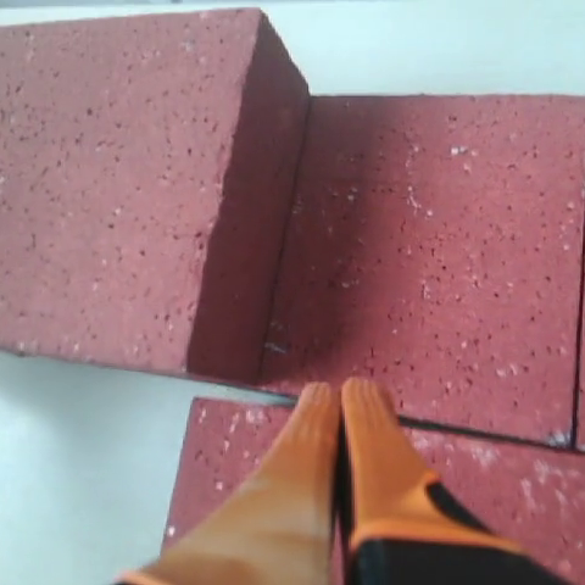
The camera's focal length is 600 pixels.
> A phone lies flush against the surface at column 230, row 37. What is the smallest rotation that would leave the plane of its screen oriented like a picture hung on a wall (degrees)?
87 degrees.
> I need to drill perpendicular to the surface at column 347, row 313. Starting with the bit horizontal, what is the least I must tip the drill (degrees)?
88 degrees.
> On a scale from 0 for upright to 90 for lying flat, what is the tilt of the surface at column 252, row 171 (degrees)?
1 degree.
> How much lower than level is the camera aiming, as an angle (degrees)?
64 degrees.
